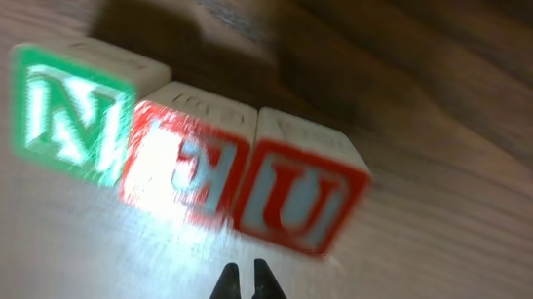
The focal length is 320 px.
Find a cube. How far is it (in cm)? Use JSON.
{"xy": [82, 80], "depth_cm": 7.3}
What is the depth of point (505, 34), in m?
0.09
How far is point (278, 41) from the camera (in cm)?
9.4
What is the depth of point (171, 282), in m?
0.14
